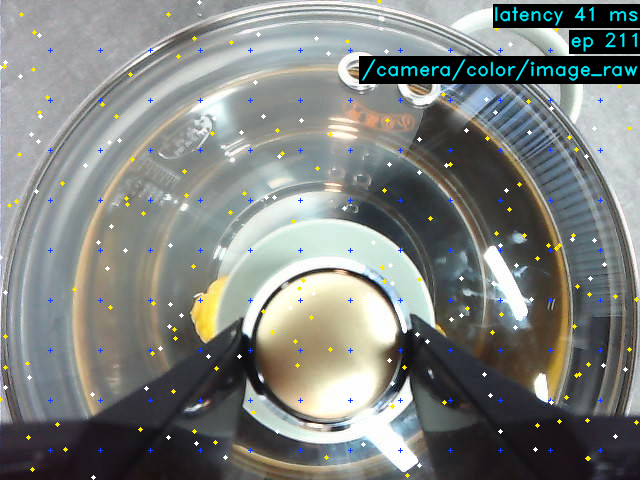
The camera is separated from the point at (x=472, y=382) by 0.091 m.
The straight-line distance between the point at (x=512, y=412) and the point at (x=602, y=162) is 0.304 m.
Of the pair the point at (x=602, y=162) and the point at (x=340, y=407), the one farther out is the point at (x=602, y=162).
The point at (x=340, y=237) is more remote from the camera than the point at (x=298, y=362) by 0.028 m.
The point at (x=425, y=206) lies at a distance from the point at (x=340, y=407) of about 0.131 m.
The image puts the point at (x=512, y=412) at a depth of 0.079 m.
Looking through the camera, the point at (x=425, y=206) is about 0.220 m away.
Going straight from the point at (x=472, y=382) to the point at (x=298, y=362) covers 0.041 m.
